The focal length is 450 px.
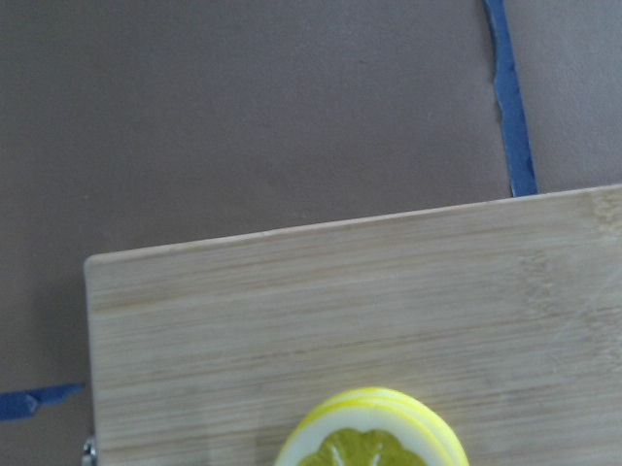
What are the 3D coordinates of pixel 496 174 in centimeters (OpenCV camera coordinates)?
(7.3, -2.3, 17.7)

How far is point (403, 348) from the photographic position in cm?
15.3

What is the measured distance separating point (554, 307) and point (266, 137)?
0.402 feet

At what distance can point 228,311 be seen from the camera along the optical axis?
155mm

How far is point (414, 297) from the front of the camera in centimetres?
15.5

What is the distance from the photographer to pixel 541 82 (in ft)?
0.597

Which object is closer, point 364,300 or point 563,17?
point 364,300

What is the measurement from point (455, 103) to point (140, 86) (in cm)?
12.7

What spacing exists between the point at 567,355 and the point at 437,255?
0.055m

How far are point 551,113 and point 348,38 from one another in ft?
0.287

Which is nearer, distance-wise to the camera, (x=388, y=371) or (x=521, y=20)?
(x=388, y=371)

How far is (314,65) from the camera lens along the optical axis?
183mm

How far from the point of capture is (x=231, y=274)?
0.156 m

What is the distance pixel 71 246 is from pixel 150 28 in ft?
0.308

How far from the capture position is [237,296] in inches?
6.11

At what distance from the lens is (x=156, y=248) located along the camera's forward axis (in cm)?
15.8

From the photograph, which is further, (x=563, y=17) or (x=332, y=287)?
(x=563, y=17)

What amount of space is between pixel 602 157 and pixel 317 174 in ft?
0.373

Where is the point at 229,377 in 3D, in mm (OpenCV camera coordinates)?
(-28, 49, 152)

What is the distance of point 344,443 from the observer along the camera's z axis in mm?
129

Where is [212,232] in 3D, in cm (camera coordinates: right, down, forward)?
(-3.9, 0.0, 17.5)
